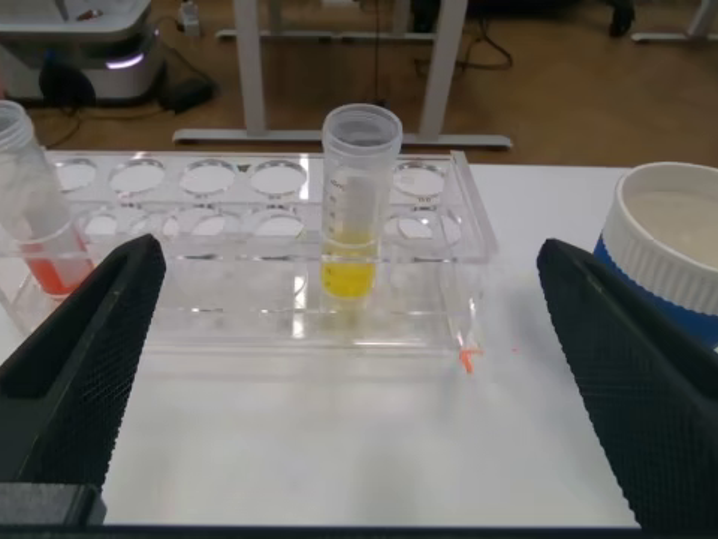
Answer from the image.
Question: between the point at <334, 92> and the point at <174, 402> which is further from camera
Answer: the point at <334, 92>

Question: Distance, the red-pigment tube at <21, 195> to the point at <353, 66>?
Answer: about 7.1 ft

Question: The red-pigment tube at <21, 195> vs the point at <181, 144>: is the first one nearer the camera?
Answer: yes

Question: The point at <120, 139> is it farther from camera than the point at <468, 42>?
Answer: no

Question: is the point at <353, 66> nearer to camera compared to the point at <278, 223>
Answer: no

